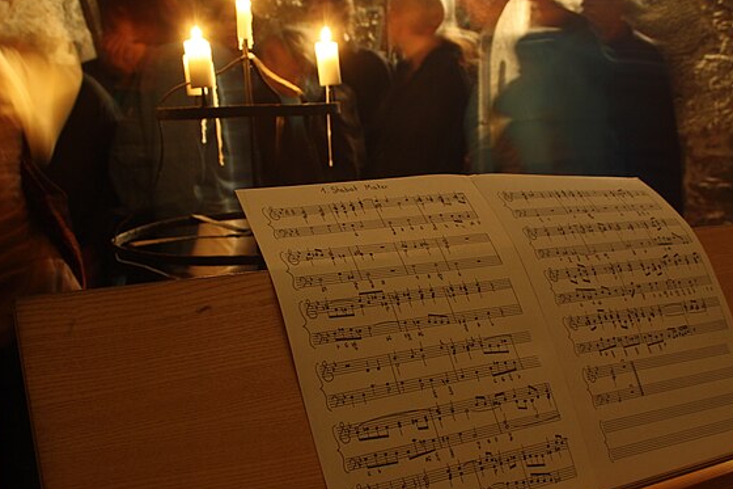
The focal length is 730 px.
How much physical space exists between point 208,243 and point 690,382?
1.96 m

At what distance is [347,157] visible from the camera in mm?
2768

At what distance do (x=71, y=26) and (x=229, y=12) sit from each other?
515mm

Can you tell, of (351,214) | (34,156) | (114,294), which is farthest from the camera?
(34,156)

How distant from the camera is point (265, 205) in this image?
93 cm

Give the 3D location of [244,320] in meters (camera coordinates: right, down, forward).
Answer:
(-0.13, 0.08, 0.81)

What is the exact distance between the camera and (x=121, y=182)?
2.40 m

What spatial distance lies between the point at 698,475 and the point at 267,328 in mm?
710

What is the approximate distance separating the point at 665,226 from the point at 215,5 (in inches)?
72.9

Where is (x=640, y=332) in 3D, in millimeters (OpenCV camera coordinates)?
(379, 121, 999)

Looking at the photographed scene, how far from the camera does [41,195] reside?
224cm

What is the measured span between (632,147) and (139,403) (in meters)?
2.77

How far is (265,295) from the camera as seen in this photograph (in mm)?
830

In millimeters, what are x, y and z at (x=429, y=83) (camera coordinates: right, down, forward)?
(250, -631, 2892)

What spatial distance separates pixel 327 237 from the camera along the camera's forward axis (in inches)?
35.6

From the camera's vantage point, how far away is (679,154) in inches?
122

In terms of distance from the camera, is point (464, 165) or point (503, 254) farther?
point (464, 165)

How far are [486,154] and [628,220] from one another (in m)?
1.87

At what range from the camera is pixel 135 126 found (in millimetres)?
2417

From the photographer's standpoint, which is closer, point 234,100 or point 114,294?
point 114,294

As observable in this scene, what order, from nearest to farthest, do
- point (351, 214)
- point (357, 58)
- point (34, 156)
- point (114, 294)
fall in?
point (114, 294)
point (351, 214)
point (34, 156)
point (357, 58)

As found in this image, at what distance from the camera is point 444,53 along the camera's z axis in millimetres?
2910

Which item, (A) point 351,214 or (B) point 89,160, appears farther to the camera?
(B) point 89,160
